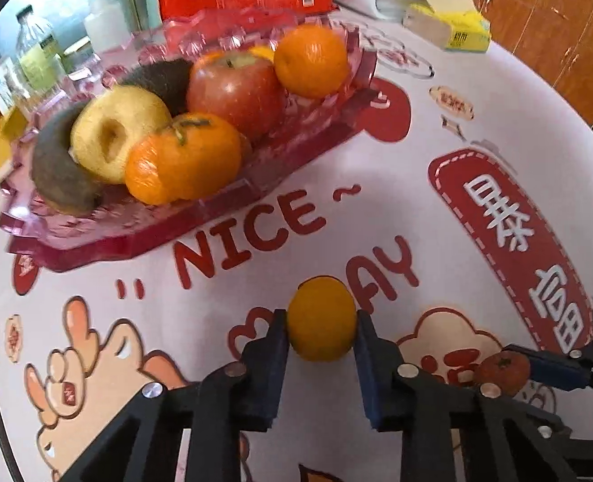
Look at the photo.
Work out how far the spot at pixel 336,470 is from the camera's viewpoint. -> ~10.0 centimetres
The spot at pixel 326,269 is how far from the camera? -> ~14.9 centimetres
which is nearer, the spot at pixel 387,55 or the spot at pixel 218,294 -> the spot at pixel 218,294
